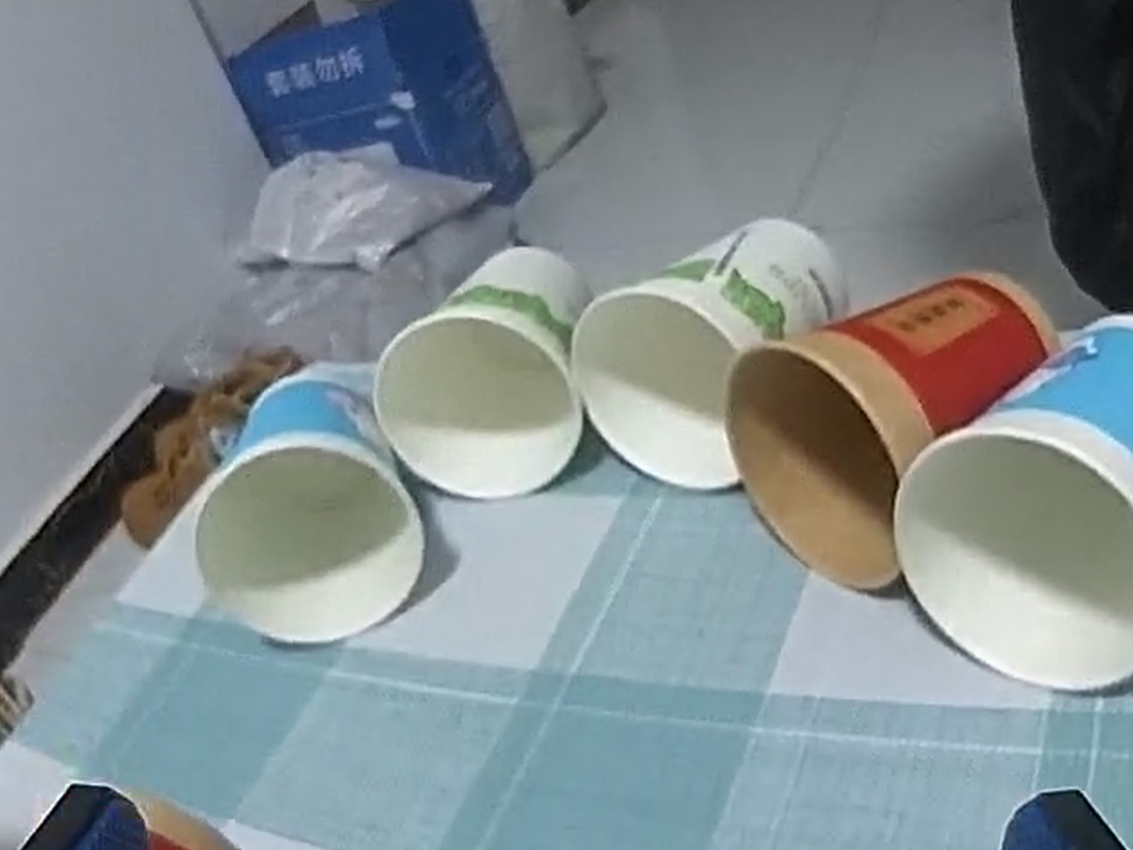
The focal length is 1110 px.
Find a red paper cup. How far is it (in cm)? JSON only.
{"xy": [956, 345], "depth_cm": 28.0}
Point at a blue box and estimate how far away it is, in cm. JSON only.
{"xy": [406, 69], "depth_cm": 139.9}
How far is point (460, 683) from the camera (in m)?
0.32
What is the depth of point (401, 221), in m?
1.36
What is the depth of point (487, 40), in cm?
156.2
